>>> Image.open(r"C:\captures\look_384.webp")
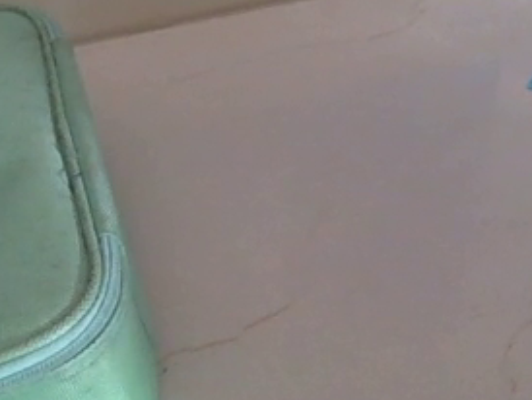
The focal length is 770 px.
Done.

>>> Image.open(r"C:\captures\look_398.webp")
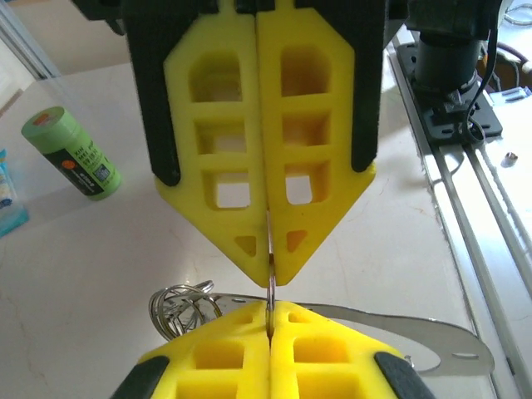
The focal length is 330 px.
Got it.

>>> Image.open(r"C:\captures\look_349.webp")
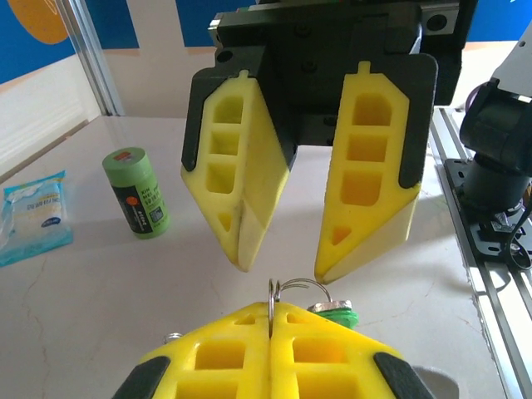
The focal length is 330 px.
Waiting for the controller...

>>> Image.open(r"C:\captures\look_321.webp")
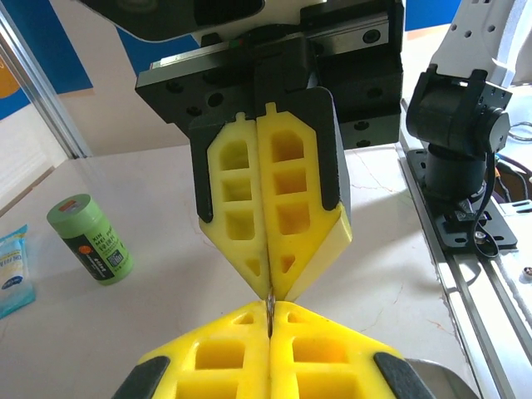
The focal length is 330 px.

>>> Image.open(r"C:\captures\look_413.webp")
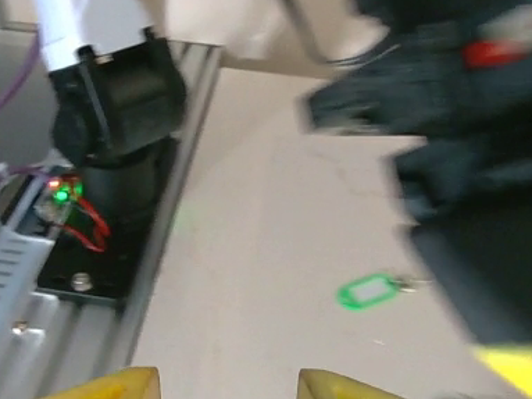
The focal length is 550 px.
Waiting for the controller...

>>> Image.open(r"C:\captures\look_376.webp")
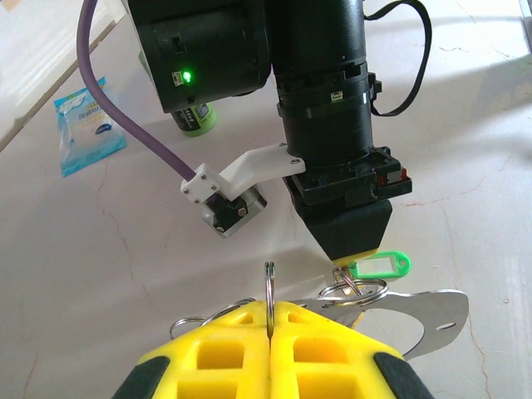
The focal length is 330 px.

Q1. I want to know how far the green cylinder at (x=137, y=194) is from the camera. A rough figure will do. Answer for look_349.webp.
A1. about 375 millimetres

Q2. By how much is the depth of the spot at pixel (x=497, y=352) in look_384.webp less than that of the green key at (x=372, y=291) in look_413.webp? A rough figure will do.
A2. 77 millimetres

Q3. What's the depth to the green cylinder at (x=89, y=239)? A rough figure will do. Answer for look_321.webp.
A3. about 361 millimetres

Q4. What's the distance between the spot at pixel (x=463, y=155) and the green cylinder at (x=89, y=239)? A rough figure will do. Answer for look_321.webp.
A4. about 416 millimetres

